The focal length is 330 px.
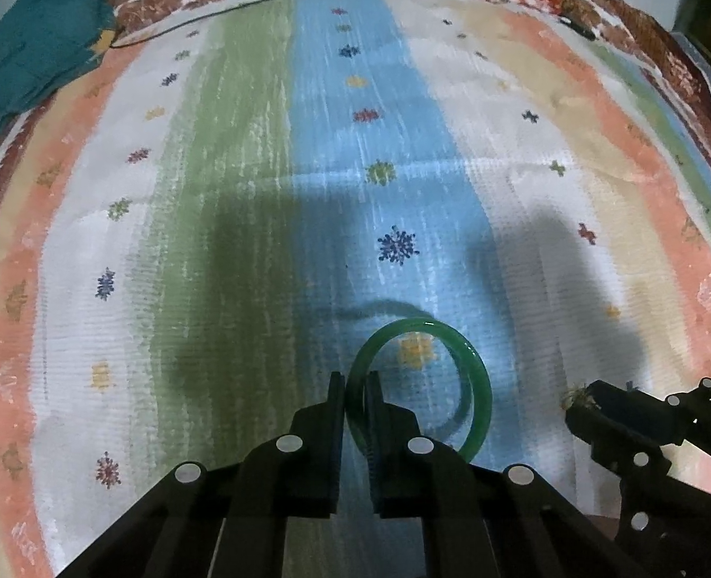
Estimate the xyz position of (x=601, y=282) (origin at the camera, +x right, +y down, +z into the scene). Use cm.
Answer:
(16.8, -0.7, 17.6)

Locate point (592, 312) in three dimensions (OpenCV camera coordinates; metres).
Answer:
(0.153, 0.013, 0.169)

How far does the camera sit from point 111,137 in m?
0.22

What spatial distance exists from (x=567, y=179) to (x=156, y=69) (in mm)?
430

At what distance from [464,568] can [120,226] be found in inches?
9.87

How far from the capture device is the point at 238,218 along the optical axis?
188mm

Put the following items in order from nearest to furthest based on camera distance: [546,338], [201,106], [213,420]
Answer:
[213,420] < [546,338] < [201,106]

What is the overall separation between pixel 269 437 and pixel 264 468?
8.5 cm

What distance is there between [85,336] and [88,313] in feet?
0.05

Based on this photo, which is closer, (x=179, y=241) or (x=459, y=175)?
(x=179, y=241)

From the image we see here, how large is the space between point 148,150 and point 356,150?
6.72 inches

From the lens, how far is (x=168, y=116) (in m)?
0.23

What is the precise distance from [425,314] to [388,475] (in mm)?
109

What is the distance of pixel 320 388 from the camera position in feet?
0.51

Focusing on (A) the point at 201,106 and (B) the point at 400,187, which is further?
(A) the point at 201,106

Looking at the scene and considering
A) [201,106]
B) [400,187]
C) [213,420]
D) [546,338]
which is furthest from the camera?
[201,106]

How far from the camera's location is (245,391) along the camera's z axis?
0.492ft

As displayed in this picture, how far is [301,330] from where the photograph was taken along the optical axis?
0.17 metres

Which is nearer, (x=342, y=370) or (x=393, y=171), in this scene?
(x=342, y=370)

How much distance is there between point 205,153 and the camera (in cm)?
20.7

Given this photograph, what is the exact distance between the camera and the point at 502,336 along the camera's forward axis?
165 millimetres

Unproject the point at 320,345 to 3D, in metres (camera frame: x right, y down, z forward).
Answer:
(-0.018, 0.028, 0.163)

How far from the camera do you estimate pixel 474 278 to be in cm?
17.6
